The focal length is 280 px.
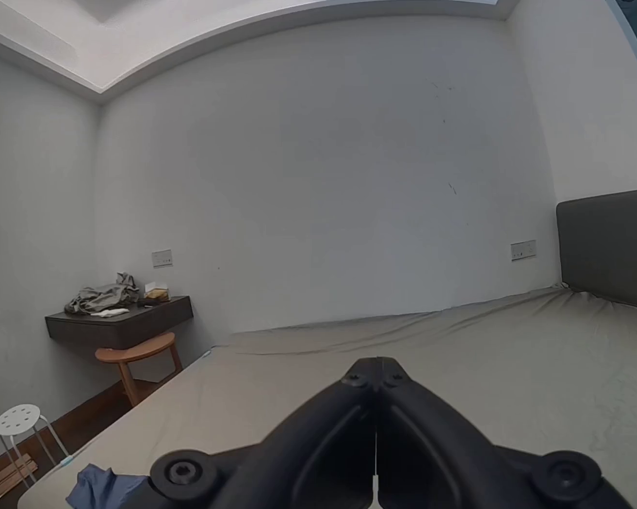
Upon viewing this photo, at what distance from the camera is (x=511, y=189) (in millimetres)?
1245

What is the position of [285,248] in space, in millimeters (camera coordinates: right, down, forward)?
(-183, -32, 1502)

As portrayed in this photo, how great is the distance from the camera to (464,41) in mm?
1208

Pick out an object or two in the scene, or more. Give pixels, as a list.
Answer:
- wooden stool (138, 358)
- dark wall shelf (122, 326)
- white stool (18, 420)
- shirt (97, 501)

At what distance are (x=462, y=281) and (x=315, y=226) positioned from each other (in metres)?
0.854

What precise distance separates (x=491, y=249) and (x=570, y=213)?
0.509 meters

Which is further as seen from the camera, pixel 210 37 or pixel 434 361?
pixel 210 37

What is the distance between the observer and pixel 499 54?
1.168 metres

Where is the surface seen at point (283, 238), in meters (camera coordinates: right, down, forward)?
(-0.194, -0.087, 1.500)

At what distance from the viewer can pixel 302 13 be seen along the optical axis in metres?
1.263

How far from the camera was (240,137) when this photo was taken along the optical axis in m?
1.507

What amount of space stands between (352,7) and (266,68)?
0.659 meters

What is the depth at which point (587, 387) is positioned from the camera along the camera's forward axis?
41.4 centimetres

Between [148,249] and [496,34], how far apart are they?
272.8 centimetres

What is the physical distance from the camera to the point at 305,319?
151.3cm

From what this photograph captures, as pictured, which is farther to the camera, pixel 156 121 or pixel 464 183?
pixel 156 121

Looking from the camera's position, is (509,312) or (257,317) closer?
(509,312)

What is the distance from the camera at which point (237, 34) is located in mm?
1386
